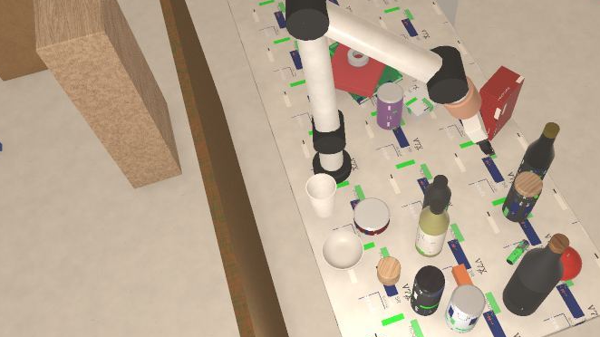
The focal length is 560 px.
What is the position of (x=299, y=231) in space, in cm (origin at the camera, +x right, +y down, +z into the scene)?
(-0.1, 23.3, 209.2)

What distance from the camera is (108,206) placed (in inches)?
88.02

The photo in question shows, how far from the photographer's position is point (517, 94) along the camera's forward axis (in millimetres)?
1332

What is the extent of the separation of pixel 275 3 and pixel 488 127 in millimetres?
780

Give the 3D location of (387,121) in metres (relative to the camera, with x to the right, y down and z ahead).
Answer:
(0.223, -0.119, 1.415)

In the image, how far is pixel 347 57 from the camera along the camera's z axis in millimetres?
1542

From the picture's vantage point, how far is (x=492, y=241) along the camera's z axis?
126.2 centimetres

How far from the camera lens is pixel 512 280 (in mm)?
1107

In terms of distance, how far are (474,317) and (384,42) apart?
55.2cm

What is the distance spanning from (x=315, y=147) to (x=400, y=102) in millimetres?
264

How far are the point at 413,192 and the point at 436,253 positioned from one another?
0.171m

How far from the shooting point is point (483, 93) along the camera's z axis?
1.293 metres

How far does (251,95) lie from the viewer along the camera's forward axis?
245.5 centimetres

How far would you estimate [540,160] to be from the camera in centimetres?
119.3

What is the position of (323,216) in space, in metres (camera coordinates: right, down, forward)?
(0.055, 0.112, 1.327)

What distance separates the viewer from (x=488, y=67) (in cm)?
240.6

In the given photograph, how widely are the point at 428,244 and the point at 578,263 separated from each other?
1.033 feet
